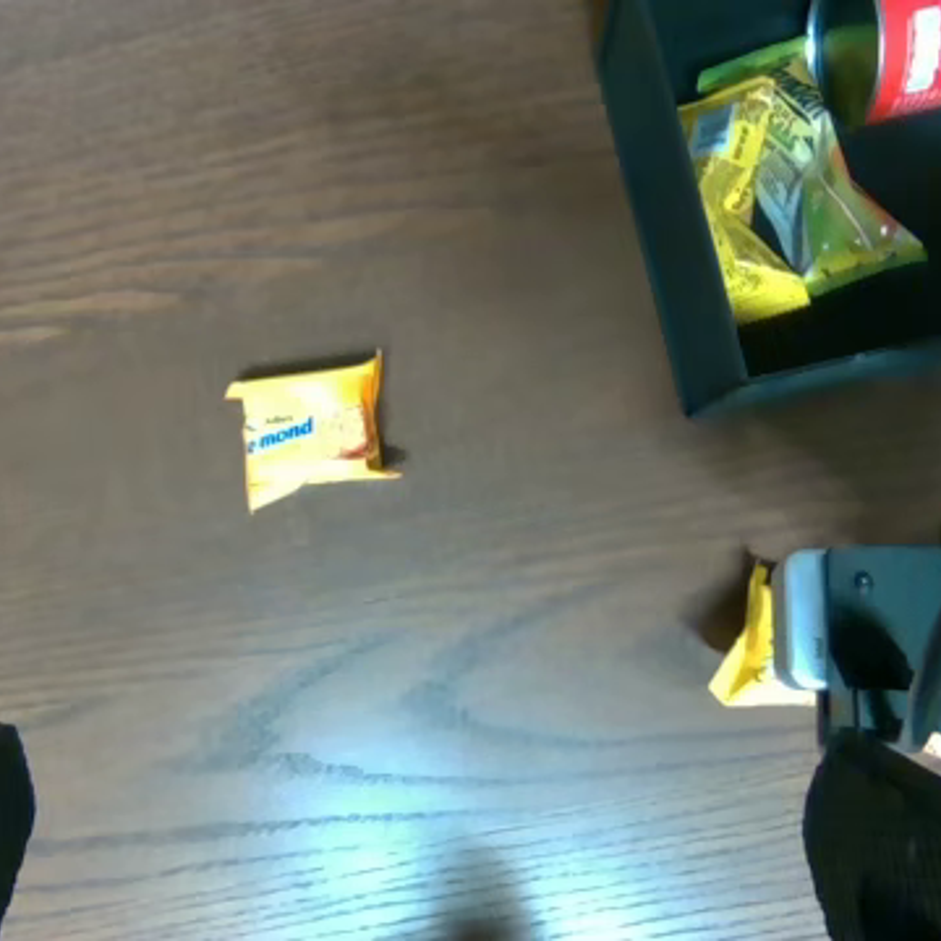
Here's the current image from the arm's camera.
Q: If this photo were rotated a full 360 degrees, would the green packet @ (842,244) end up to the right or left of the yellow snack packet @ (309,409)?
A: Right.
Q: Would the yellow snack packet @ (309,409) have to move leftward in the picture to reach its centre?
A: No.
Q: With pixel columns counted from the left edge, is the green packet @ (842,244)'s column minus the centre column positive or negative?
A: Positive.
